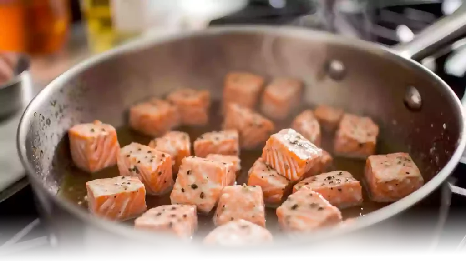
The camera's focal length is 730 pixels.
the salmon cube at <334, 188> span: 3.7 cm
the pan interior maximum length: 27.7 cm
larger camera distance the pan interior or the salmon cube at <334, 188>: The pan interior
